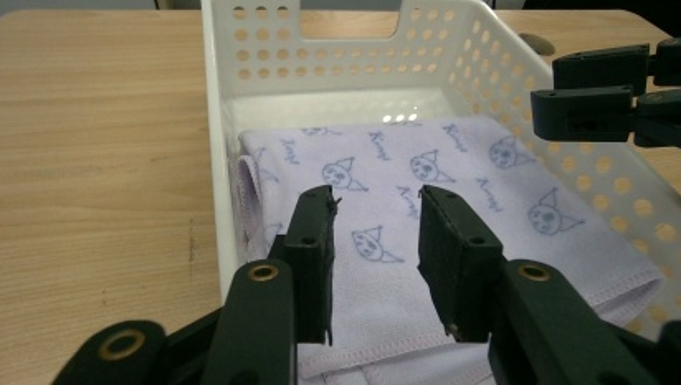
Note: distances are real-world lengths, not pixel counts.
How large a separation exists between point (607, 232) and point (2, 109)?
40.2 centimetres

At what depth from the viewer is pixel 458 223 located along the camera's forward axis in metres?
0.082

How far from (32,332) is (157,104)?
0.174m

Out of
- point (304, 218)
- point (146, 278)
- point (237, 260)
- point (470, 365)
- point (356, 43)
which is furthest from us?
point (356, 43)

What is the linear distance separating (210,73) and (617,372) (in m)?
0.185

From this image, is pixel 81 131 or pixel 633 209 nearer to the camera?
pixel 633 209

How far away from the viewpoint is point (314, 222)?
0.287 ft

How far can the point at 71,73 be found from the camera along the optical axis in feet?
0.946

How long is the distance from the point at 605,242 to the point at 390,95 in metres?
0.198

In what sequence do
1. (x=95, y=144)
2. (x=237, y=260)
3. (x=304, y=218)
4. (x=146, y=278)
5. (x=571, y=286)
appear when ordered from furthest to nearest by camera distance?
1. (x=95, y=144)
2. (x=146, y=278)
3. (x=237, y=260)
4. (x=304, y=218)
5. (x=571, y=286)

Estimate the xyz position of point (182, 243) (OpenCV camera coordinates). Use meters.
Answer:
(-0.093, 0.030, 0.210)

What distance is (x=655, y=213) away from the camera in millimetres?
176

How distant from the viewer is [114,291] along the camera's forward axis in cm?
18.8

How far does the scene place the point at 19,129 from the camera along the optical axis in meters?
0.246

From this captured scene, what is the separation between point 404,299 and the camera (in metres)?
0.173

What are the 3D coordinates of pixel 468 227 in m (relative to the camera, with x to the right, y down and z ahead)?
(0.029, 0.008, 0.081)

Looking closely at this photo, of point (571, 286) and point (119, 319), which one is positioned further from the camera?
point (119, 319)

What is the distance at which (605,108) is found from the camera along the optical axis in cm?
15.3

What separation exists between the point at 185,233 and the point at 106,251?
0.042 metres

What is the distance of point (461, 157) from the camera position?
0.244 metres

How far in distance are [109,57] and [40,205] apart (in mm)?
159

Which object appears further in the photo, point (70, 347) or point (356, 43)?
point (356, 43)

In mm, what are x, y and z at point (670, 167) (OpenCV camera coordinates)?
(295, -22, 318)
